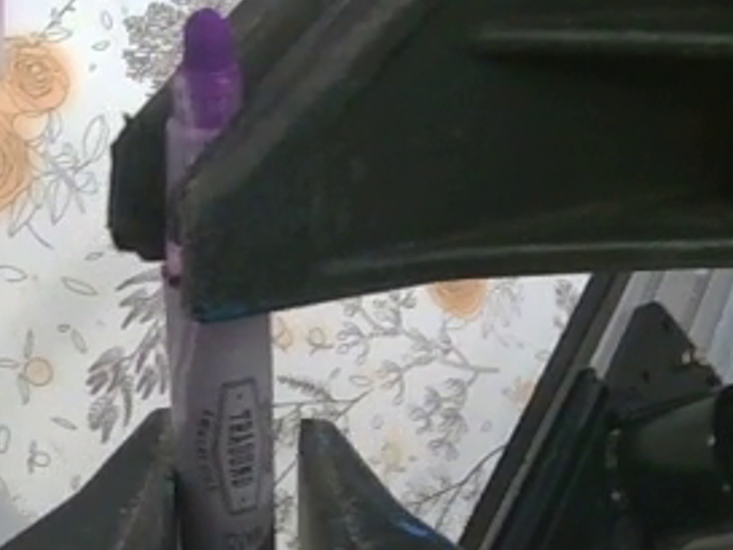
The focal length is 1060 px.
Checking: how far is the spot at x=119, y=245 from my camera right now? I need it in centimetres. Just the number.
10.3

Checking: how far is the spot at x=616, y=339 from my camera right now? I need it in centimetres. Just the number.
53.6

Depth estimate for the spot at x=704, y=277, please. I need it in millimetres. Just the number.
615

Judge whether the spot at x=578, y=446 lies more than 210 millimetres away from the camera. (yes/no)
Yes.

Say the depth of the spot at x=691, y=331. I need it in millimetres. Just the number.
586

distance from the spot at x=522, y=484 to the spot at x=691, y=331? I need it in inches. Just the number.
7.1

